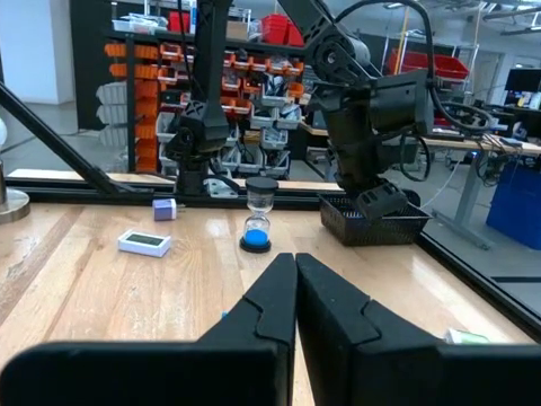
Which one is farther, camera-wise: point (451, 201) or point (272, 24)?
Point (451, 201)
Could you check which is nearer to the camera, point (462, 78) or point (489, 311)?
Point (489, 311)
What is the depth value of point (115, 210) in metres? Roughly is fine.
0.6 m
